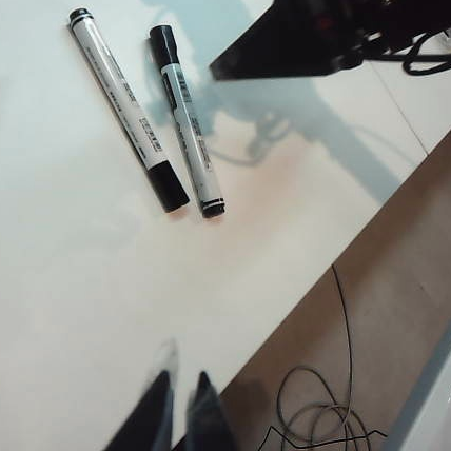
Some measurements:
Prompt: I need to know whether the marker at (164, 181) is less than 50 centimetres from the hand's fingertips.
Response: Yep

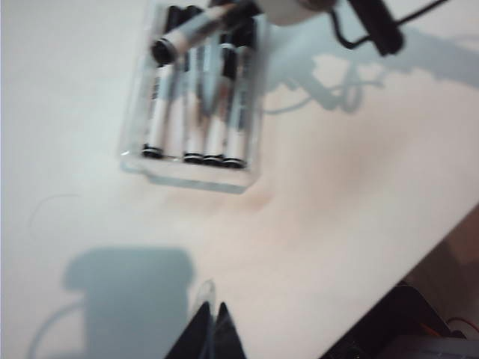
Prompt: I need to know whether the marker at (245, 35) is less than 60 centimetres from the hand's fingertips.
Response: Yep

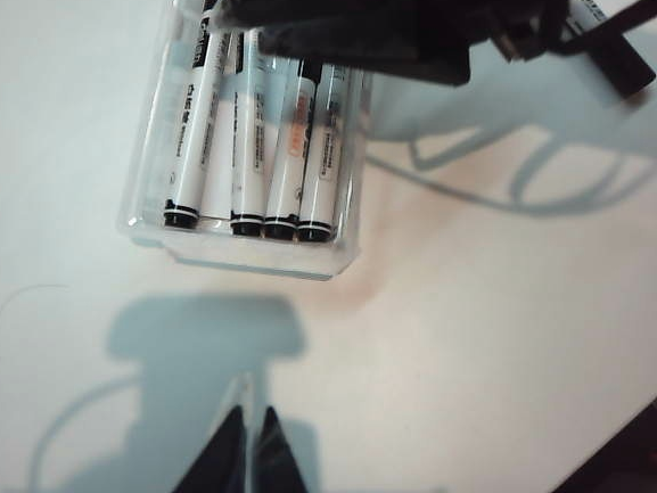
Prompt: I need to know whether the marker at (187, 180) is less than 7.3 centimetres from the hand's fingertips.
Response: Nope

